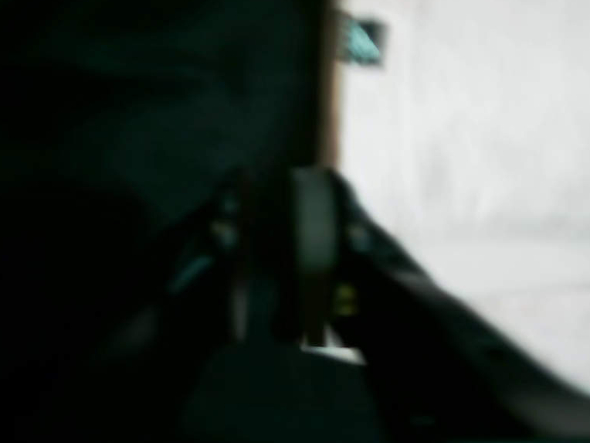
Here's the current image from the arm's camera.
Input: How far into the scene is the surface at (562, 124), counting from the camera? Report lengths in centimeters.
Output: 18.9 cm
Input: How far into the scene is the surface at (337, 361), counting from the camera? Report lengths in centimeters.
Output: 20.8 cm
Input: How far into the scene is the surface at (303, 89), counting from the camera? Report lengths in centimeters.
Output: 19.5 cm
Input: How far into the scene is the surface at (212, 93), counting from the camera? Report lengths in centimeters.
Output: 19.7 cm
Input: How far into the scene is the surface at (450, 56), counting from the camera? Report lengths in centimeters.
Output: 18.9 cm
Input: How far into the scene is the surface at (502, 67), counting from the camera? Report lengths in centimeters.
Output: 18.9 cm
